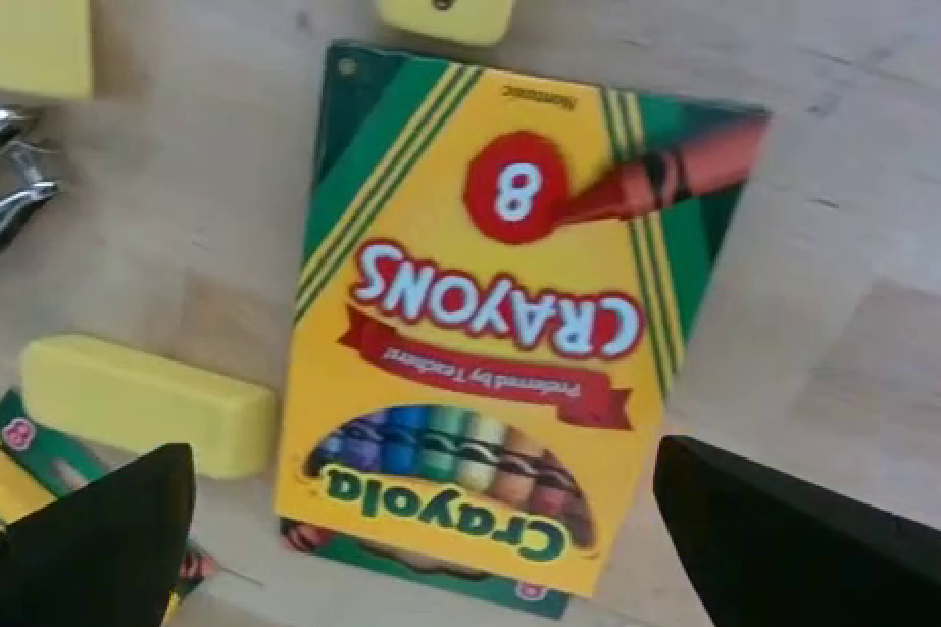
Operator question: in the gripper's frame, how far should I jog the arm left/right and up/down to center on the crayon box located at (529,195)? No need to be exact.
1 cm right, 4 cm up
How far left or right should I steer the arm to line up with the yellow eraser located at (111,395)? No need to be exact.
7 cm left
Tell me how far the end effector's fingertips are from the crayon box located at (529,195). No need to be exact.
5 cm
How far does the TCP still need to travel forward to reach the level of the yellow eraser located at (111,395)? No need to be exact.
4 cm
